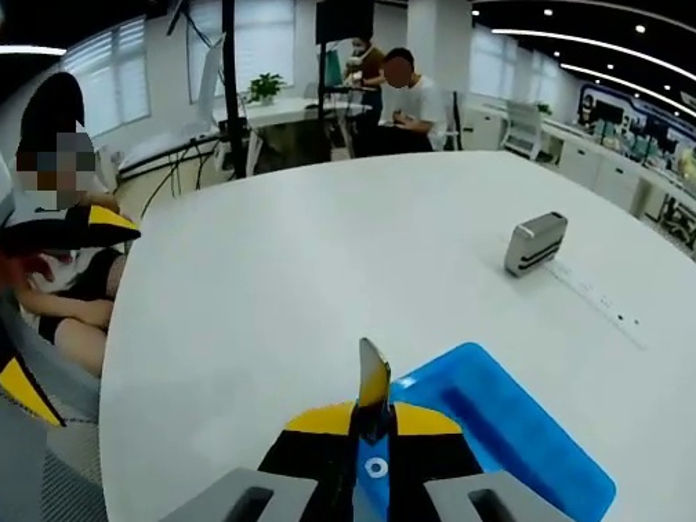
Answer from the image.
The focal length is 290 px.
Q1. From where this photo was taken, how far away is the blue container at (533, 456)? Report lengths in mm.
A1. Around 143 mm

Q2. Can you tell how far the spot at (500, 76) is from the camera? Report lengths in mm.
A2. Around 3704 mm

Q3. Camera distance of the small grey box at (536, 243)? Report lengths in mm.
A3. Around 312 mm

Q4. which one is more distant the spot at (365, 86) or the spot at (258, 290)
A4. The spot at (365, 86)

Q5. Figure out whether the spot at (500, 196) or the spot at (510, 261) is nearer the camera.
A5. The spot at (510, 261)

